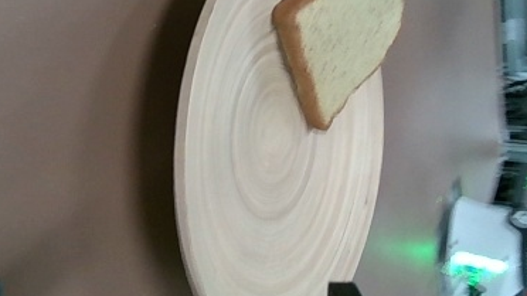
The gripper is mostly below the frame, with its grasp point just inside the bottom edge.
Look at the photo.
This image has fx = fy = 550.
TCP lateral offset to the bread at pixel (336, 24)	Right 11 centimeters.
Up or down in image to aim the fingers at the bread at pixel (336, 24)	Up.
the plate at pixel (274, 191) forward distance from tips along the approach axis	22 centimeters.
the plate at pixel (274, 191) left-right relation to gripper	Right.
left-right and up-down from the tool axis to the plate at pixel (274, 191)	Right 6 centimeters, then down 3 centimeters.
